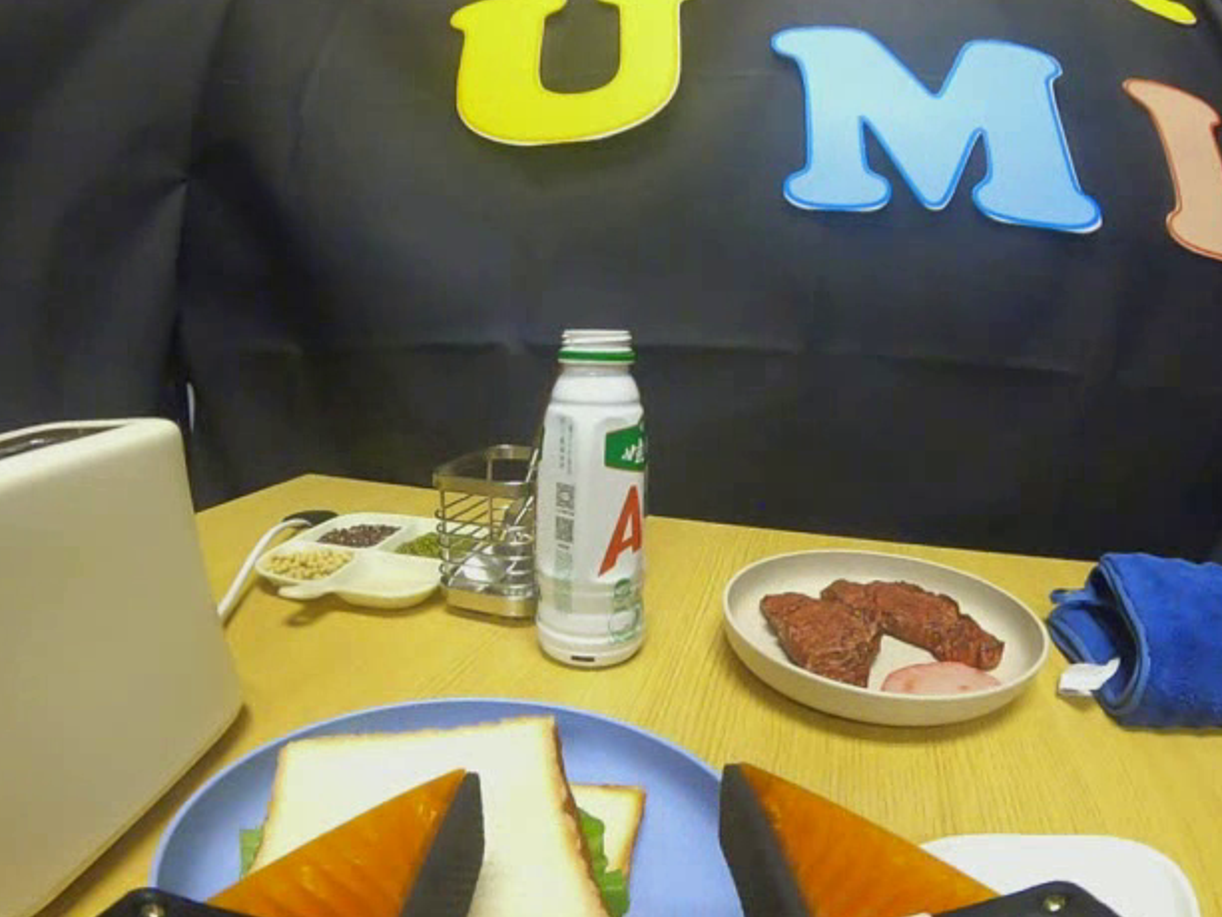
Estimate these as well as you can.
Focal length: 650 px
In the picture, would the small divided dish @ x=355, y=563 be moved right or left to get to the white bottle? right
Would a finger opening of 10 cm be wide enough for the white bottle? yes
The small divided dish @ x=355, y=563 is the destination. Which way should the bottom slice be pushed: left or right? left
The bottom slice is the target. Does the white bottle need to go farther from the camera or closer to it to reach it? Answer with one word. closer
